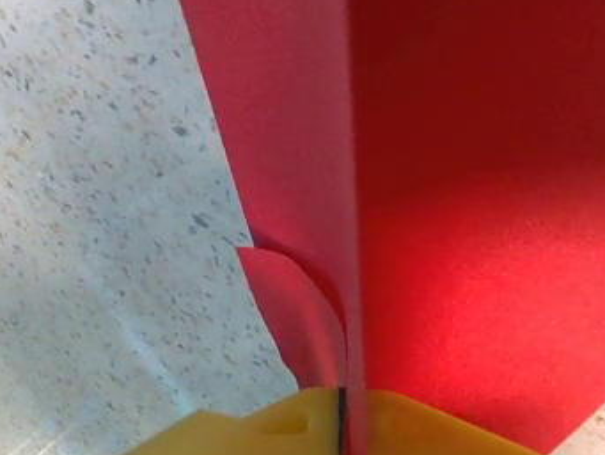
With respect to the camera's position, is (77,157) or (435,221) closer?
(435,221)

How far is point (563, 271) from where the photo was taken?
105 millimetres

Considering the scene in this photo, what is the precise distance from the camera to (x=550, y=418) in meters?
0.13

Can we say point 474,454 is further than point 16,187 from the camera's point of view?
No

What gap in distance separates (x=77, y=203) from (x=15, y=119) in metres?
0.03

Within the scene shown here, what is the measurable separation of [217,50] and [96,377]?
8.05 inches

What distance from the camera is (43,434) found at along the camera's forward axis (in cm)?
40.2

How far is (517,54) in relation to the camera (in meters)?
0.09

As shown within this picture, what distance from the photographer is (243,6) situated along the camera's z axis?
0.12m

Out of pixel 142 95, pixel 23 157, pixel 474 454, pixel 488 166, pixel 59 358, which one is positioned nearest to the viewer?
pixel 474 454

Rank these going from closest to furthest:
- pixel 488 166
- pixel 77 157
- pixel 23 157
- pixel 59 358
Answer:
pixel 488 166
pixel 77 157
pixel 23 157
pixel 59 358

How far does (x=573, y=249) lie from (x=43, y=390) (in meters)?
0.31

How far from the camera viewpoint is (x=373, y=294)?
0.405 ft

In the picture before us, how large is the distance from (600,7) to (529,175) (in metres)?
0.03

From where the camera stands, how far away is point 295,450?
2.94 inches

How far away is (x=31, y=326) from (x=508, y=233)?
258 millimetres

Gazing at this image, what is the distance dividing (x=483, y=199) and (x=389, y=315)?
0.104ft

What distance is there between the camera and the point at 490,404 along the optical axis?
131 millimetres

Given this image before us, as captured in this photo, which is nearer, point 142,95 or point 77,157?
point 142,95

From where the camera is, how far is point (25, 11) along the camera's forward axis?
17.7 cm

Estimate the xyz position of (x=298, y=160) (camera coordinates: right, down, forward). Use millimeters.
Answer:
(-1, -12, 125)

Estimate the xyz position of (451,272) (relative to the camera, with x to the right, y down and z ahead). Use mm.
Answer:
(25, 7, 115)

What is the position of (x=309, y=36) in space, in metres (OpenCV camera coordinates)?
(0.001, -0.030, 0.108)
